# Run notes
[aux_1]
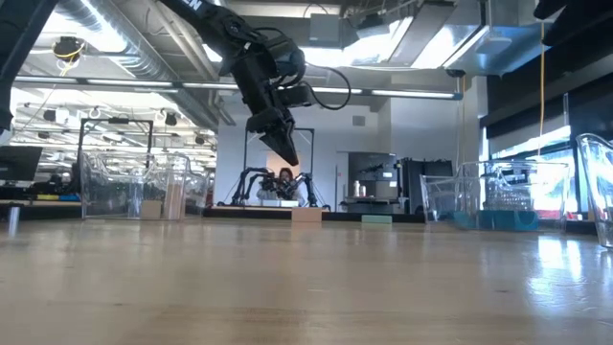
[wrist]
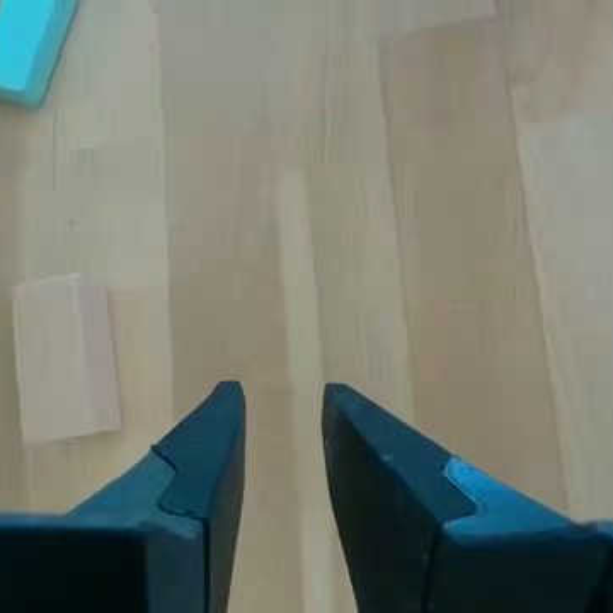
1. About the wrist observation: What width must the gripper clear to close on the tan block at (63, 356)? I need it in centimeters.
3.8
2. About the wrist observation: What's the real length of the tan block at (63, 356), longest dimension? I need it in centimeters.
5.8
